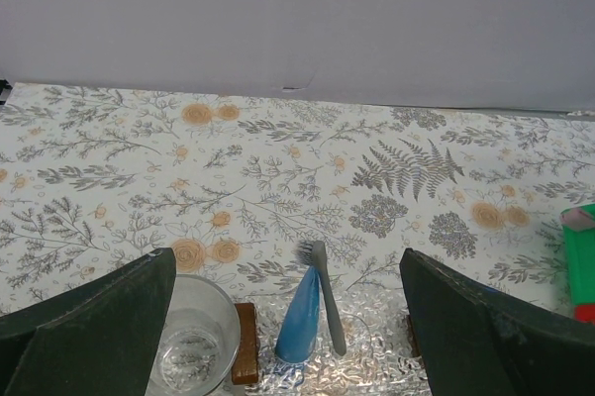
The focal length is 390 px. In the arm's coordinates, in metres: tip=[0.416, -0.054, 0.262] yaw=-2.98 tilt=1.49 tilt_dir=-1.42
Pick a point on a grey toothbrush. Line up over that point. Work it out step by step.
Grey toothbrush: at (329, 302)
Where the gripper would land: (260, 361)
Error right in the image ≈ 0.044 m
Error up in the image ≈ 0.033 m
Image right, in the arm's axes = (cos(yaw), sin(yaw)) = (cos(-2.98), sin(-2.98)) = (-0.987, -0.161)
Image up, in the arm's axes = (-sin(yaw), cos(yaw)) = (0.161, -0.987)
Move = error right × image right + error up × image up = 0.044 × (-0.987, -0.161) + 0.033 × (0.161, -0.987) = (-0.038, -0.040) m
Target = tip + move = (0.416, -0.054) + (-0.038, -0.040) = (0.378, -0.094) m
Distance to move = √((-0.038)² + (-0.040)²) = 0.055 m
Lined up to begin with (within 0.02 m)? 0.055 ≥ 0.02, so no
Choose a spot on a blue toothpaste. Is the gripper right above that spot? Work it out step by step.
Blue toothpaste: at (302, 317)
Where the gripper would land: (260, 361)
Error right in the image ≈ 0.021 m
Error up in the image ≈ 0.014 m
Image right, in the arm's axes = (cos(yaw), sin(yaw)) = (cos(-2.98), sin(-2.98)) = (-0.987, -0.161)
Image up, in the arm's axes = (-sin(yaw), cos(yaw)) = (0.161, -0.987)
Move = error right × image right + error up × image up = 0.021 × (-0.987, -0.161) + 0.014 × (0.161, -0.987) = (-0.018, -0.017) m
Target = tip + move = (0.416, -0.054) + (-0.018, -0.017) = (0.398, -0.071) m
Distance to move = √((-0.018)² + (-0.017)²) = 0.025 m
Lined up (within 0.02 m)? 0.025 ≥ 0.02, so no
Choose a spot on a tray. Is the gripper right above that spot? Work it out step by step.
Tray: at (379, 387)
Where the gripper would land: (260, 361)
Error right in the image ≈ 0.115 m
Error up in the image ≈ 0.001 m
Image right, in the arm's axes = (cos(yaw), sin(yaw)) = (cos(-2.98), sin(-2.98)) = (-0.987, -0.161)
Image up, in the arm's axes = (-sin(yaw), cos(yaw)) = (0.161, -0.987)
Move = error right × image right + error up × image up = 0.115 × (-0.987, -0.161) + 0.001 × (0.161, -0.987) = (-0.113, -0.020) m
Target = tip + move = (0.416, -0.054) + (-0.113, -0.020) = (0.303, -0.074) m
Distance to move = √((-0.113)² + (-0.020)²) = 0.115 m
Lined up (within 0.02 m)? 0.115 ≥ 0.02, so no
